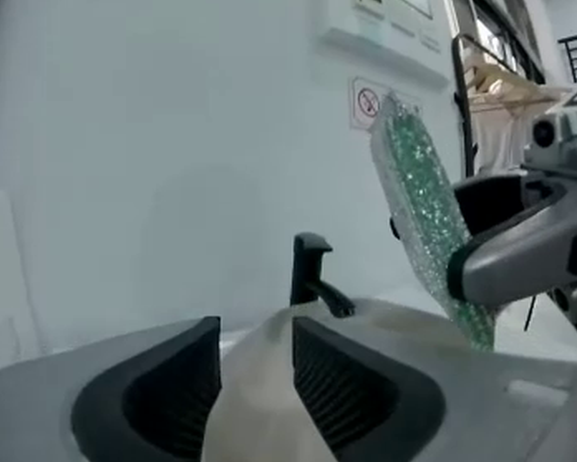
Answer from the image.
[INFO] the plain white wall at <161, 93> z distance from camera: 30 cm.
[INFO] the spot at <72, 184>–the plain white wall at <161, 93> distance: 18 cm.
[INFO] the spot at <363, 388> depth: 7 cm.
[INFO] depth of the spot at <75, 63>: 23 cm.
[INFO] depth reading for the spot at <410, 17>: 46 cm.
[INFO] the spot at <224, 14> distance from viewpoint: 32 cm.
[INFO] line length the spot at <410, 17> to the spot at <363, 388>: 74 cm.
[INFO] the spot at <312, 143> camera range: 44 cm.
